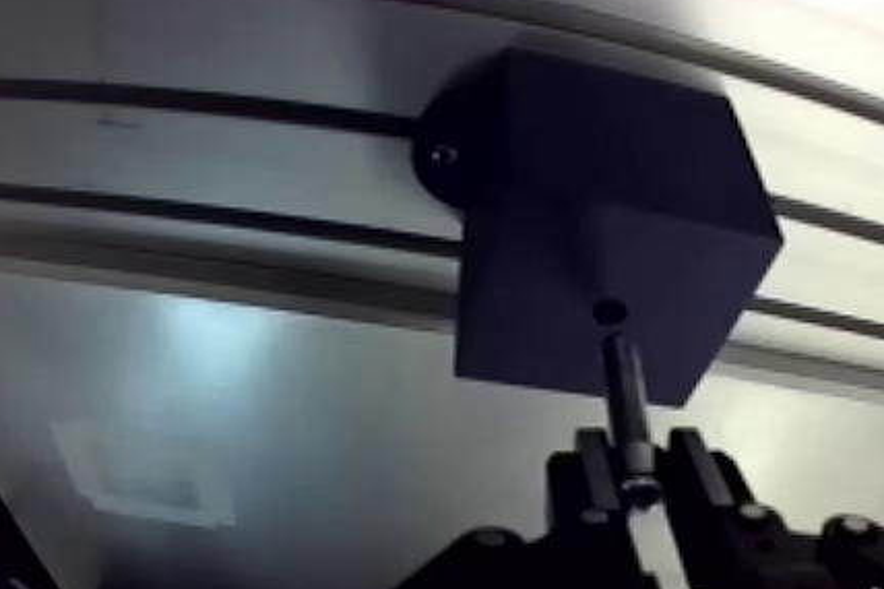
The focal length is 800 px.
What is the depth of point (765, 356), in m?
0.330
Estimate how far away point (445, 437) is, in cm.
36.8
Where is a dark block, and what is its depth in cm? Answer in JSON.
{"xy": [597, 191], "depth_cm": 18.9}
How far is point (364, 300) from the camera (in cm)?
30.2
